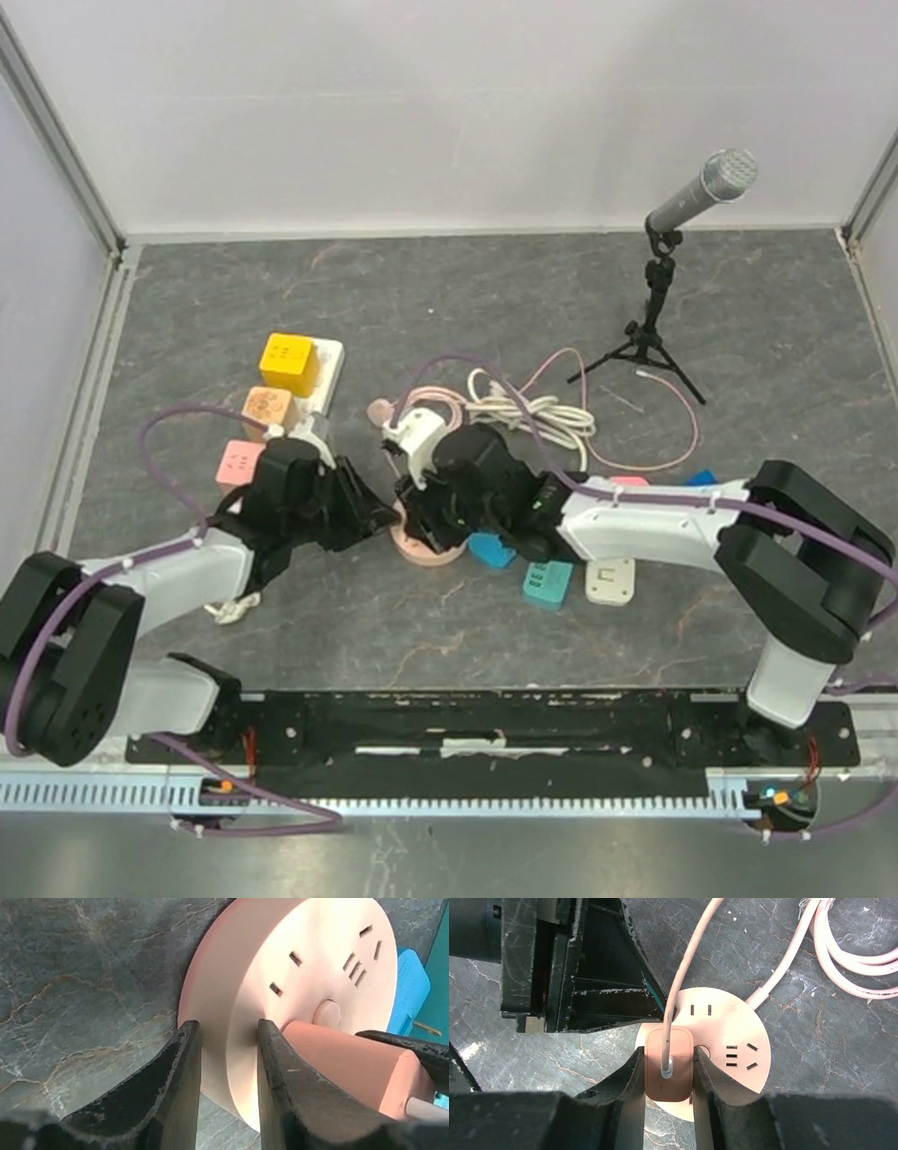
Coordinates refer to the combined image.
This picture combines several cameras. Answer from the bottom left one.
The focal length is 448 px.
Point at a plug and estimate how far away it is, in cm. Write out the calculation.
Pixel: (351, 1062)
Edge pixels: (286, 1027), (429, 1099)
Size in the image = sqrt((429 - 286)**2 + (1099 - 1027)**2) = 160 px
True size ~ 5.1 cm
Depth = focal length * true size / size in the image = 448 * 5.1 / 160 = 14.3 cm
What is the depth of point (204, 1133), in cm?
18.8
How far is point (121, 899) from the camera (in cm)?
13.7
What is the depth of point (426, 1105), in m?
0.131
